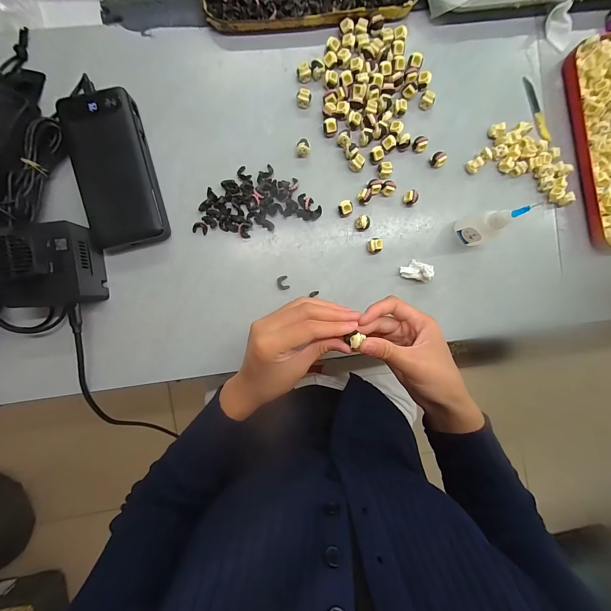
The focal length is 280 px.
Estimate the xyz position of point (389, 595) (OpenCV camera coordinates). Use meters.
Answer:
(0.052, 0.180, 0.173)

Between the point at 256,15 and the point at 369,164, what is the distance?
0.199m

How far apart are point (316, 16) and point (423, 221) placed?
0.255m

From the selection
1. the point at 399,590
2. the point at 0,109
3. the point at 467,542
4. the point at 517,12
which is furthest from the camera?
the point at 517,12

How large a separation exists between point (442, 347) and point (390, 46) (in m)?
0.334

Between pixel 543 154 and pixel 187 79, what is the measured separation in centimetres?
42.0

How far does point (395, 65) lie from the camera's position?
31.1cm

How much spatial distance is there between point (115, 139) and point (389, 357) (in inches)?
13.85

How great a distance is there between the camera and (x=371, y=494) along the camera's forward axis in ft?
0.794

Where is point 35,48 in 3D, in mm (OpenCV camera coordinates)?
(-292, -278, 294)

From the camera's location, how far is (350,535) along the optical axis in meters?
0.200

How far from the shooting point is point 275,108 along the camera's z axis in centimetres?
31.3

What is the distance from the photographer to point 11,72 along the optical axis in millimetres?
285

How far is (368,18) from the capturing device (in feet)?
1.004

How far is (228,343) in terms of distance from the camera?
323 mm

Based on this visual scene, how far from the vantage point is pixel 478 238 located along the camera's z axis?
30.8 centimetres

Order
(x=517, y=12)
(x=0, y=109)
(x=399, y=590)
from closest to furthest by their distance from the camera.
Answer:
(x=399, y=590) < (x=0, y=109) < (x=517, y=12)

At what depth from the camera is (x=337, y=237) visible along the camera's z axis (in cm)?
32.4

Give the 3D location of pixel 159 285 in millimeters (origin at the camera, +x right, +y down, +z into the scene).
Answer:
(-168, -23, 315)

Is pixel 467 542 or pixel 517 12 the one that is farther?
pixel 517 12

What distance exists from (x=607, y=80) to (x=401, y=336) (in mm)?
381

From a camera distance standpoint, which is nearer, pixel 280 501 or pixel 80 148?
pixel 280 501

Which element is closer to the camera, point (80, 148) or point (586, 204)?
point (80, 148)
